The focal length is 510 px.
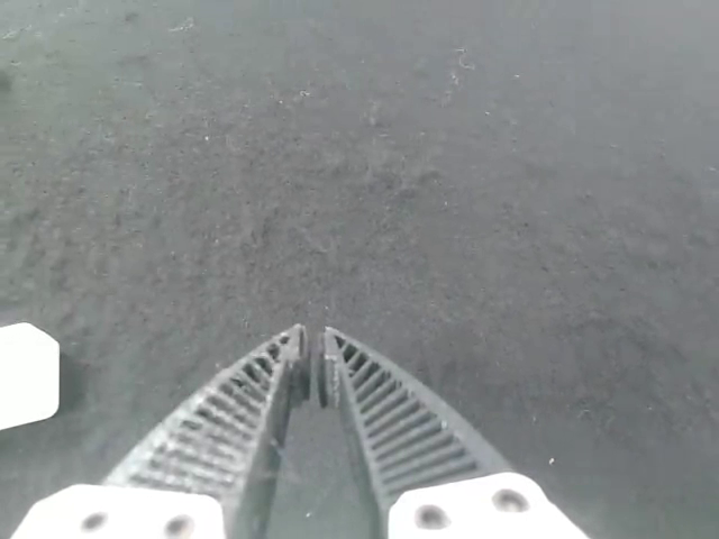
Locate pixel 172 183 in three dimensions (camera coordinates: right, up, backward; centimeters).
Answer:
(-8.3, 3.7, -23.6)

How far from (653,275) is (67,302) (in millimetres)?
245

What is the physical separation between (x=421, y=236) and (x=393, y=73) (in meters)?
0.109

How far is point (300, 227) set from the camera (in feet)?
0.739

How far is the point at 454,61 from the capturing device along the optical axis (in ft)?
0.954

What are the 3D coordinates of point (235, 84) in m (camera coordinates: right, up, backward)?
(-0.063, 0.095, -0.272)

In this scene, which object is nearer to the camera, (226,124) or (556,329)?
(556,329)

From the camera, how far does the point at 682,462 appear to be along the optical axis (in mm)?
183

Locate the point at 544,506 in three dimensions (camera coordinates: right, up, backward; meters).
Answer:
(0.028, -0.036, -0.076)

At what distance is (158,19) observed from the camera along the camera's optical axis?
29.8cm

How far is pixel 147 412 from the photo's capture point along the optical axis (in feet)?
0.591

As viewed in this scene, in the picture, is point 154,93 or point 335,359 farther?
point 154,93

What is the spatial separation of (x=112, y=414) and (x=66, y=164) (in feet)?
0.416

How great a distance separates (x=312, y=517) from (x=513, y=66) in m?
0.254

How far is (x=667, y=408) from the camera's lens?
0.193 meters

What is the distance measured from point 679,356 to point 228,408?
0.616 ft

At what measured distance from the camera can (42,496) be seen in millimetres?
166

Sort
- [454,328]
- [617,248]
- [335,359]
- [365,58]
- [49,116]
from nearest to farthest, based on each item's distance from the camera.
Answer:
1. [335,359]
2. [454,328]
3. [617,248]
4. [49,116]
5. [365,58]

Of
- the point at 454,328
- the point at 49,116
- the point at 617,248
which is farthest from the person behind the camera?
the point at 49,116

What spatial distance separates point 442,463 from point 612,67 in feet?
0.955

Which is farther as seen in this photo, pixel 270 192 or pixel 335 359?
pixel 270 192

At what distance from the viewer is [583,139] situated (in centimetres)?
26.6

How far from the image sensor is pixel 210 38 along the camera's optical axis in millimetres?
290
